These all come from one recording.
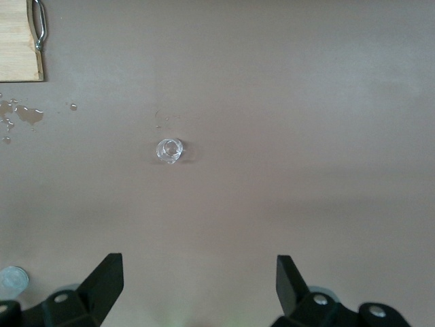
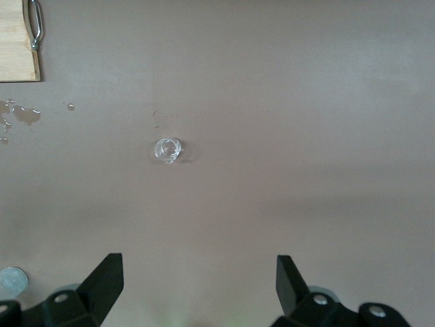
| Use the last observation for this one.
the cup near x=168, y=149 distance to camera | 58.7 cm |
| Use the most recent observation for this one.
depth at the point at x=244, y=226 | 62.8 cm |
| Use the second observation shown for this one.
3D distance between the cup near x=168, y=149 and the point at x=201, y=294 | 37.9 cm |
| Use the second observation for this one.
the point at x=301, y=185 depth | 60.7 cm |
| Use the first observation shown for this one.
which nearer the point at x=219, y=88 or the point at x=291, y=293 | the point at x=291, y=293 |
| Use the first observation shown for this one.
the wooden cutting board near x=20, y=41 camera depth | 52.8 cm |
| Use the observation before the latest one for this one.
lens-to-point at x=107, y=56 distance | 55.0 cm |
